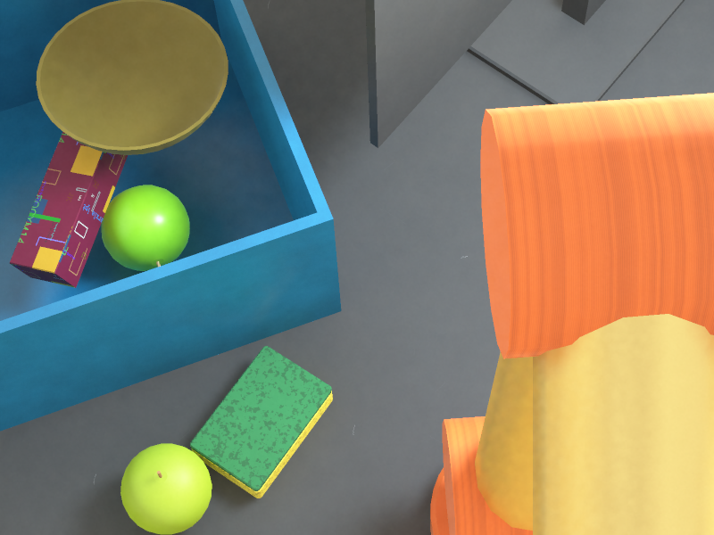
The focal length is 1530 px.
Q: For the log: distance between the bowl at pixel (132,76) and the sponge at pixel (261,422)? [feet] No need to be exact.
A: 1 ft
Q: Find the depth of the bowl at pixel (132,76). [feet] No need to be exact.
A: 4 ft
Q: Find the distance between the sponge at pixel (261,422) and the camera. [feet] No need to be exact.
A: 4 ft
